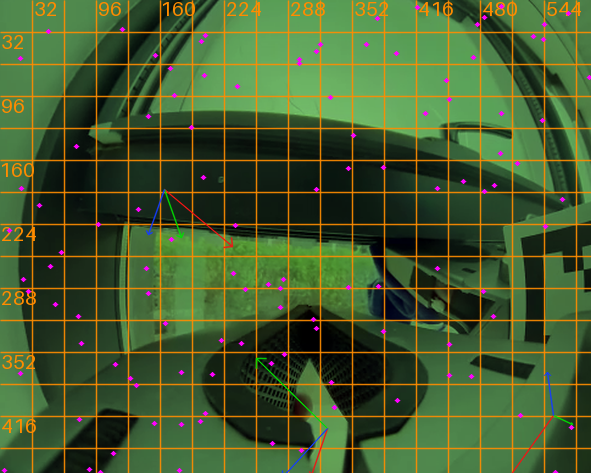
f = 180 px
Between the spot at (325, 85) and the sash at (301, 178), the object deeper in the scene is the spot at (325, 85).
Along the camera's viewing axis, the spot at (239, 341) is 71 mm out.
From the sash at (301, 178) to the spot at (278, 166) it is 21 mm.
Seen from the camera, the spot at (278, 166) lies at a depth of 135 mm.
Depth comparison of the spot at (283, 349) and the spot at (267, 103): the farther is the spot at (267, 103).
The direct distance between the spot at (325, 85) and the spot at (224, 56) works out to 183 mm.
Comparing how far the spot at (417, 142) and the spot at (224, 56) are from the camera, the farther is the spot at (224, 56).
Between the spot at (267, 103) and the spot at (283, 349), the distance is 269 mm.
